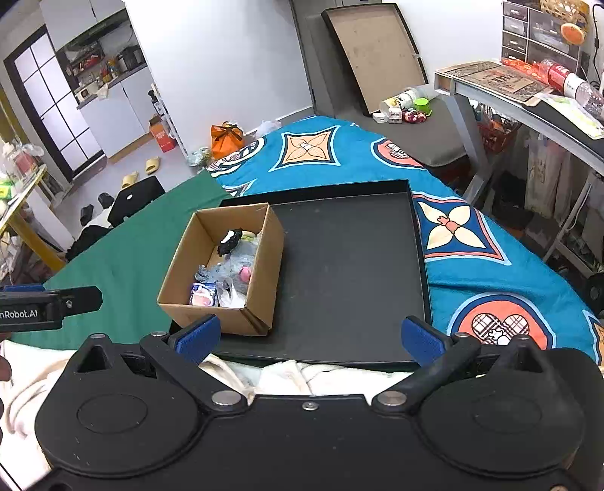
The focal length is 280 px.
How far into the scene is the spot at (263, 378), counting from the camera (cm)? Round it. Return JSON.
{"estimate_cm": 32}
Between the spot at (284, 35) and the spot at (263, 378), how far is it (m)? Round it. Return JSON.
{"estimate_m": 1.71}
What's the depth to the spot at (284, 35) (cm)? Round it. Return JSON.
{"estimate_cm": 130}
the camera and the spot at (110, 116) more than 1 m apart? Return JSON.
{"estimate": true}
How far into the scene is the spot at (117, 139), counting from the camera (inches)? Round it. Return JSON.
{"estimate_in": 79}
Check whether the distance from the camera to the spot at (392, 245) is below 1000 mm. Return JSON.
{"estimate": true}
